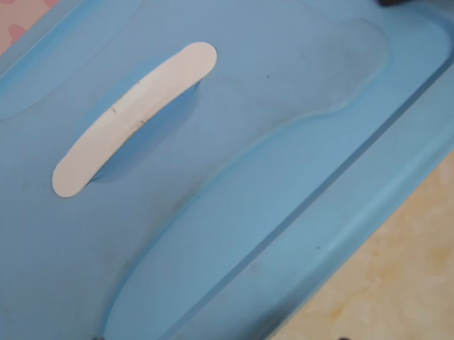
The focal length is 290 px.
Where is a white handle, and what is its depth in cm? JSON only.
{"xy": [134, 119], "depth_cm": 16.2}
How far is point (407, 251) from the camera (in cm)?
27.1
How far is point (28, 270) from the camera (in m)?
0.153
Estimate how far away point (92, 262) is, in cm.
14.5
